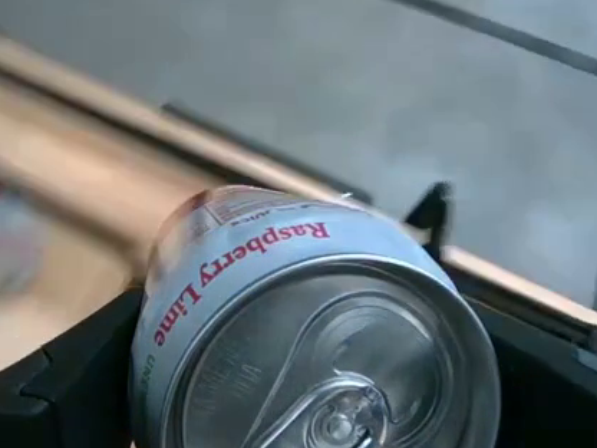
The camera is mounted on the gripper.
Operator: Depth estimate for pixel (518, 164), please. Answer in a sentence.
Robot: Pixel (518, 164) sits about 128 cm away.
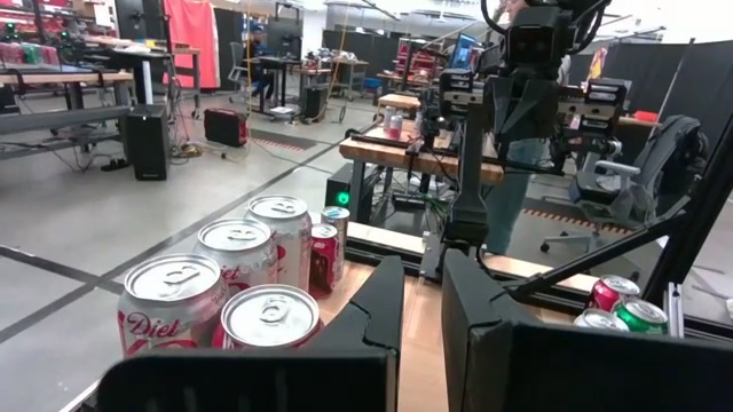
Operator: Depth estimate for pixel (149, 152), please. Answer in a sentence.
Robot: Pixel (149, 152) sits about 313 cm away.
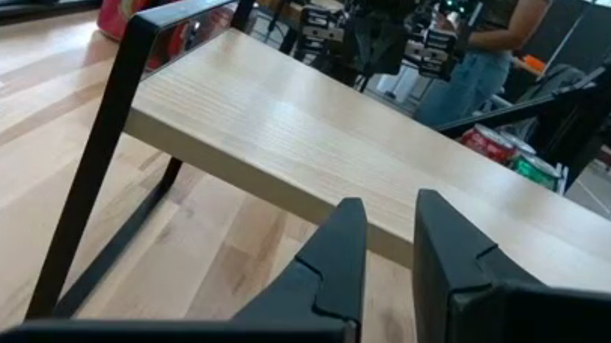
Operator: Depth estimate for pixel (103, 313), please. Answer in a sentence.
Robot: Pixel (103, 313) sits about 30 cm away.
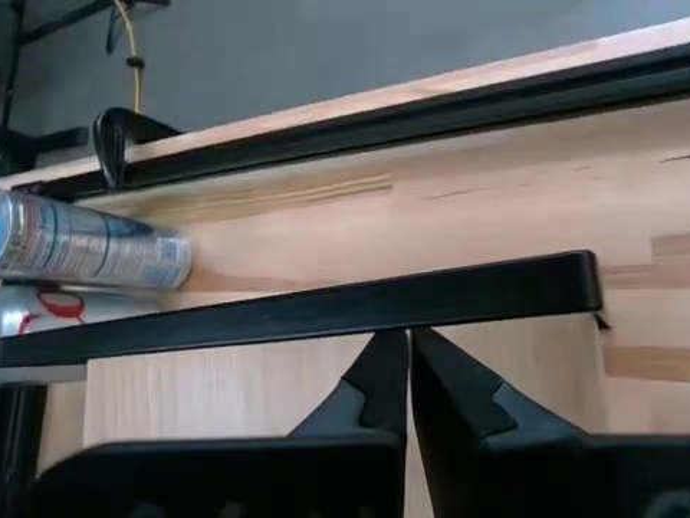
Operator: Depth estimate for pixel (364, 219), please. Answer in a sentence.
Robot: Pixel (364, 219) sits about 32 cm away.
